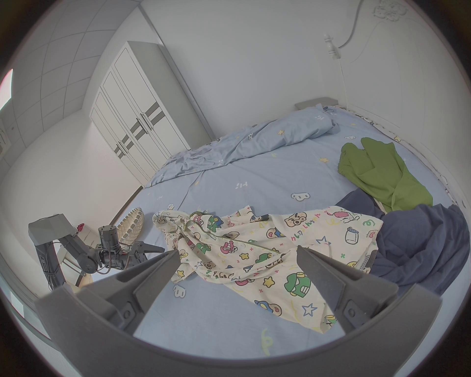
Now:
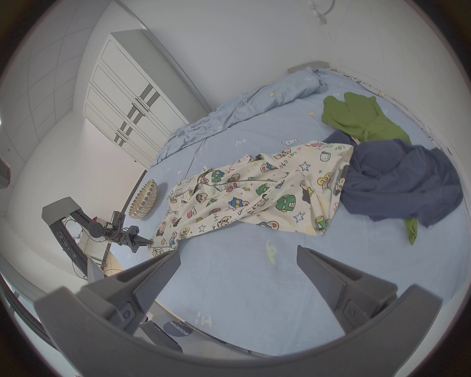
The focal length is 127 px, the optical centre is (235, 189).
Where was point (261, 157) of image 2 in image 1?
[269, 218]
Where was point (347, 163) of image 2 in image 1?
[376, 247]
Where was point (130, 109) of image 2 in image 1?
[134, 124]
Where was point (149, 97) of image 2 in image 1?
[154, 115]
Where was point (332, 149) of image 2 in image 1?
[360, 224]
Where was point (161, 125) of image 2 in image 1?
[162, 146]
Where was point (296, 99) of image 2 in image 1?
[307, 140]
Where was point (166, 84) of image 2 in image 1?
[173, 104]
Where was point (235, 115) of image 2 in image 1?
[238, 150]
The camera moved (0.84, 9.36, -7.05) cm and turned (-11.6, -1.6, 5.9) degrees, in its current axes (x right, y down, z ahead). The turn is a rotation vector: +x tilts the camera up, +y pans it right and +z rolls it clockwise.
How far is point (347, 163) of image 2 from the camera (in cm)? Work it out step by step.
Same point in image 1: (376, 247)
Lens distortion: too large to triangulate
Depth by eye ≈ 19.9 cm
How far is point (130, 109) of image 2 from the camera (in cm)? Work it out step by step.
Same point in image 1: (134, 124)
Lens distortion: too large to triangulate
Depth by eye ≈ 116.5 cm
